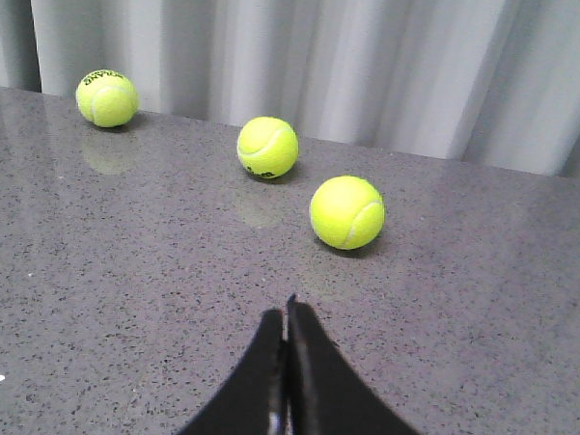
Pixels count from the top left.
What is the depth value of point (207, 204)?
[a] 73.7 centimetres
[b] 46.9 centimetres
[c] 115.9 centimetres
[b] 46.9 centimetres

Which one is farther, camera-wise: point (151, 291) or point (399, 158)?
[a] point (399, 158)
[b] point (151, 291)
[a] point (399, 158)

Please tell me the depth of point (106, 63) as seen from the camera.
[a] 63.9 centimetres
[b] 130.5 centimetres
[a] 63.9 centimetres

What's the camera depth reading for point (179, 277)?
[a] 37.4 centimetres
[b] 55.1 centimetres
[a] 37.4 centimetres

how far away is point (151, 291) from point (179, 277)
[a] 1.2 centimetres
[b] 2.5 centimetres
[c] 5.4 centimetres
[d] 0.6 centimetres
[b] 2.5 centimetres

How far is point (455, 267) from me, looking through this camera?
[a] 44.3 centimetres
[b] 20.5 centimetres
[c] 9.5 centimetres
[a] 44.3 centimetres

